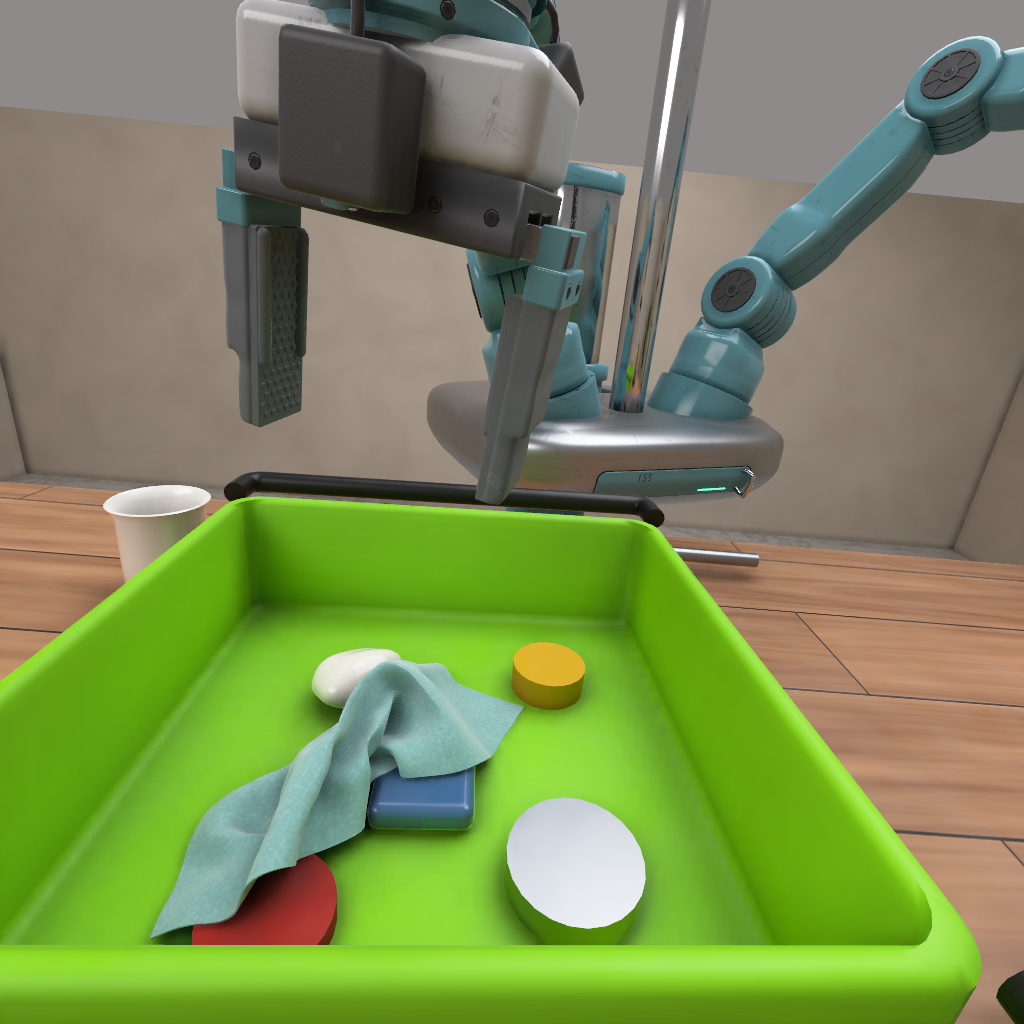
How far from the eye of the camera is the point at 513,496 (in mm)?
490

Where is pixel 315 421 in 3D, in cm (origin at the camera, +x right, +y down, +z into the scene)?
(-102.7, -47.3, 289.0)

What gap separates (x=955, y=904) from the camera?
0.288 metres

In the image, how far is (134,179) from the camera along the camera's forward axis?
8.244 ft

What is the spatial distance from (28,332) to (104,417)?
1.649 feet

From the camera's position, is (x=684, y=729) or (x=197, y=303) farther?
(x=197, y=303)

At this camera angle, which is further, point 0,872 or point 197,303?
point 197,303

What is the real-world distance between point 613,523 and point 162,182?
3.047 meters

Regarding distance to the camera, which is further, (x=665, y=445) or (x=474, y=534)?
(x=665, y=445)

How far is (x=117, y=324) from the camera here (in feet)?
8.965

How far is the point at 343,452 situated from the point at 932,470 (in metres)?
3.139

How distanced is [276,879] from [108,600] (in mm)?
164

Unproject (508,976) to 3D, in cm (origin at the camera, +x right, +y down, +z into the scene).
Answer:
(-0.1, 12.0, 14.3)

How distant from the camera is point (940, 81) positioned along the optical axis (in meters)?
0.671

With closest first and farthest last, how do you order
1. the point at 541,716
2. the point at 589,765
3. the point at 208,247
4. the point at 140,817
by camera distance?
the point at 140,817 < the point at 589,765 < the point at 541,716 < the point at 208,247

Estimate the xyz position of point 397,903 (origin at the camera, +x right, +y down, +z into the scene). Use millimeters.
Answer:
(-52, 178, 252)

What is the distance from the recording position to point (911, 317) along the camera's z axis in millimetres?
2683

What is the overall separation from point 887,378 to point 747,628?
290.6cm

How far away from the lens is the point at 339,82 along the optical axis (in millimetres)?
135

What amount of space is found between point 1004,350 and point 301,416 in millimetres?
3544

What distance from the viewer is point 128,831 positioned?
273mm

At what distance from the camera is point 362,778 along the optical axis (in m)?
0.280

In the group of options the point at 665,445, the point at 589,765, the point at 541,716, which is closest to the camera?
the point at 589,765
